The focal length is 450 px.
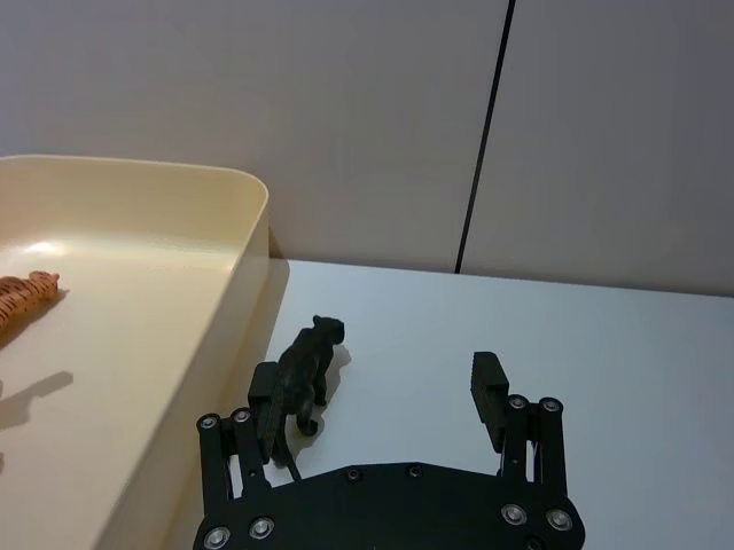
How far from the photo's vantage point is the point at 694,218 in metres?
0.374

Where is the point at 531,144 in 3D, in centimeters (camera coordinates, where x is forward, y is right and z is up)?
(34.4, 12.4, 10.0)

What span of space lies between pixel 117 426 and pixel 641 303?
1.356 feet

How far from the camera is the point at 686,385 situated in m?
0.326

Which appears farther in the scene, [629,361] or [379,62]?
[629,361]

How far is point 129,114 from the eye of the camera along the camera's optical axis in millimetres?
345

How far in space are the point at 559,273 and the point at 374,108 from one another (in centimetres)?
22.5

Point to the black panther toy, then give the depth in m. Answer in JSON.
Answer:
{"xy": [307, 367], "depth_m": 0.255}

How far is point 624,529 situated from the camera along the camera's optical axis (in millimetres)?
246

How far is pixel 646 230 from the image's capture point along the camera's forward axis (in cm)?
38.4

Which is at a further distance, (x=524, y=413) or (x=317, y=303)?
(x=317, y=303)

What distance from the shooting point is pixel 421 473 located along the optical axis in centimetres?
11.4

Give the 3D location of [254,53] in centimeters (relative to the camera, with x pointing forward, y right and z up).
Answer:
(31.3, -8.1, 15.5)

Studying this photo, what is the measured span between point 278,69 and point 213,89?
5.2 cm

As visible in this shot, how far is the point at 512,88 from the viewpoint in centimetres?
32.0

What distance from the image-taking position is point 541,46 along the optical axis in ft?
0.988

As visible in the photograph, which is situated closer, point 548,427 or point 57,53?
point 548,427

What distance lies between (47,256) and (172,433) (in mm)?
277
